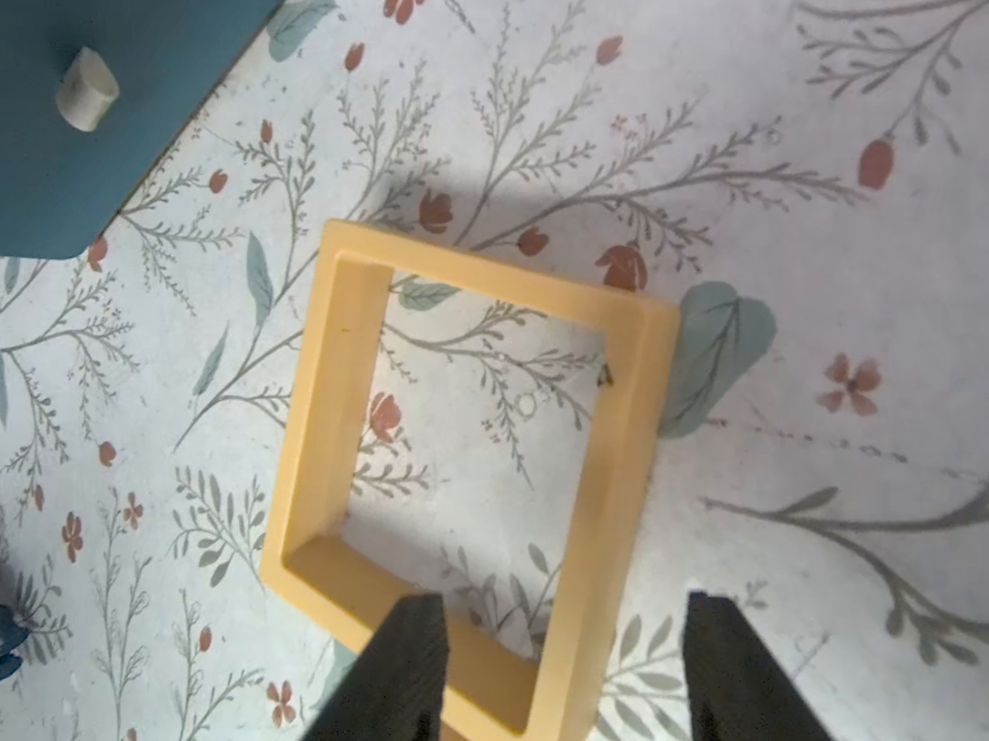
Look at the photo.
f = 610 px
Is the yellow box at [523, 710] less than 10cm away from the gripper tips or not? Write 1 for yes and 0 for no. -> 1
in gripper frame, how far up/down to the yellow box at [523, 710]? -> down by 4.4cm
